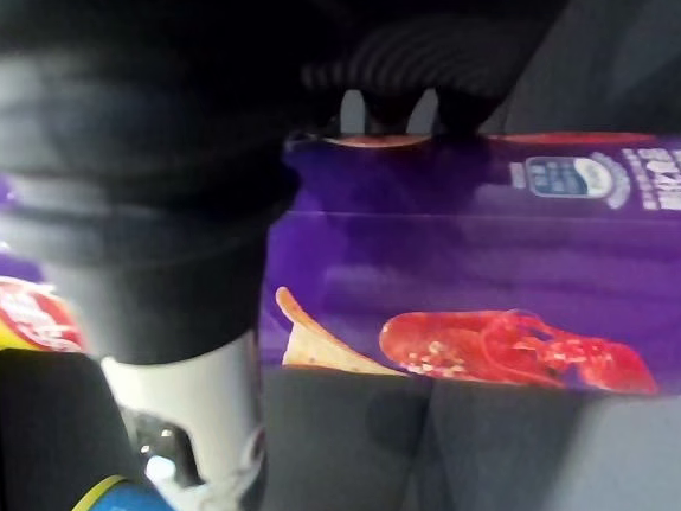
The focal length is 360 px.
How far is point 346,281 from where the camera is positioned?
0.078 meters

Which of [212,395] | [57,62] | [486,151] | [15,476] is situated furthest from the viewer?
[15,476]

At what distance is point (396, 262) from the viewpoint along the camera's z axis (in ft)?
0.254

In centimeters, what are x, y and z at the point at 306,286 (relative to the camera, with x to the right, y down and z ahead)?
(-0.8, 0.7, 7.7)

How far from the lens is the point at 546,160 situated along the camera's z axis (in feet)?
0.281

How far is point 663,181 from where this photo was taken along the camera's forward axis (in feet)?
0.268

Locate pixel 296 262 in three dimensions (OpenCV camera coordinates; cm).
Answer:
(-1.0, 0.2, 7.7)

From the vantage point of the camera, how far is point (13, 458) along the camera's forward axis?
1.098 feet

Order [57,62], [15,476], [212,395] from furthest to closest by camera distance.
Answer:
1. [15,476]
2. [212,395]
3. [57,62]

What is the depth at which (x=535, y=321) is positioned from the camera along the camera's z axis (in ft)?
0.257

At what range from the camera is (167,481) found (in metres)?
0.071

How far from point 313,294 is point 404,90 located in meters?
0.045

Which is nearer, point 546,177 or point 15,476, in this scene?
point 546,177

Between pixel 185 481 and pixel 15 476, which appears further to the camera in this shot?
pixel 15 476

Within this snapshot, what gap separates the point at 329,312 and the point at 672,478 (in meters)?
0.117

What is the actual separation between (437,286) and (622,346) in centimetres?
4.2

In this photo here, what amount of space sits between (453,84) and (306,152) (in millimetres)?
34

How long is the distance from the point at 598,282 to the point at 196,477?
0.093 meters

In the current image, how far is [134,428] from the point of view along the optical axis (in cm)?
6.6

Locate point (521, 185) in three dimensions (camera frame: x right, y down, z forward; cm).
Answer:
(3.9, -1.5, 8.2)

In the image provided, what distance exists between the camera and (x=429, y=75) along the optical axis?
0.067 metres

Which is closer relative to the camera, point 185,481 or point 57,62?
point 57,62

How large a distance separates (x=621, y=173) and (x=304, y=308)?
0.246 feet
